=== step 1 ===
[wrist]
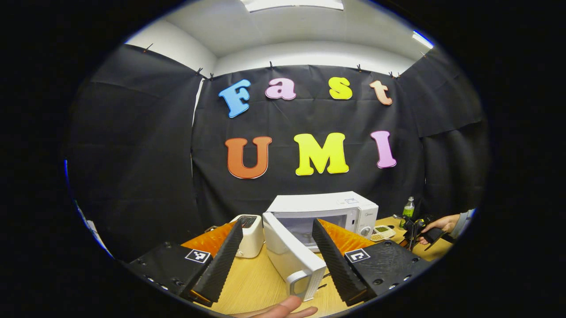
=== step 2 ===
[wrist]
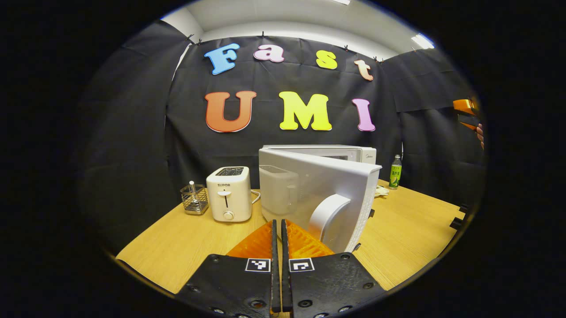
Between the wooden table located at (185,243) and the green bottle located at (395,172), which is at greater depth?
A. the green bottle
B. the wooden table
A
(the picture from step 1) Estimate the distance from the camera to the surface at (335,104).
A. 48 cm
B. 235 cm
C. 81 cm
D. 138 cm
C
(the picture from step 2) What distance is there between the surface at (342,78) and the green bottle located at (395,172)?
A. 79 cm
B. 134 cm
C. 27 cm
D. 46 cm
A
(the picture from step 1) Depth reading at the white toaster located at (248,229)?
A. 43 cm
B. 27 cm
A
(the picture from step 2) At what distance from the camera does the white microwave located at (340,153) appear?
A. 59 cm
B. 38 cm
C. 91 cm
B
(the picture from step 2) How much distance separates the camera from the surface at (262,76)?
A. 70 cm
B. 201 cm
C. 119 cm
A
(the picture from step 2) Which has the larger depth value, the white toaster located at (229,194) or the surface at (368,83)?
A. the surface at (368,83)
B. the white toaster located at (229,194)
A
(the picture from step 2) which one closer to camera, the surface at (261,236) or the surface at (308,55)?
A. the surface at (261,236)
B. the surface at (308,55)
A
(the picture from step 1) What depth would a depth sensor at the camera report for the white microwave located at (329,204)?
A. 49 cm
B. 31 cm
A
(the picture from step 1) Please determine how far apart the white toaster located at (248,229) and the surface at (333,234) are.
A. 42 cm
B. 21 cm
A
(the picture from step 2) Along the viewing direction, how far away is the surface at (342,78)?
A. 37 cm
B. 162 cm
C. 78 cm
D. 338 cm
C
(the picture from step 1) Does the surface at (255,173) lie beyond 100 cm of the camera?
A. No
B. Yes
A
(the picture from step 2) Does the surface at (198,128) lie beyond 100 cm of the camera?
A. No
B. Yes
A
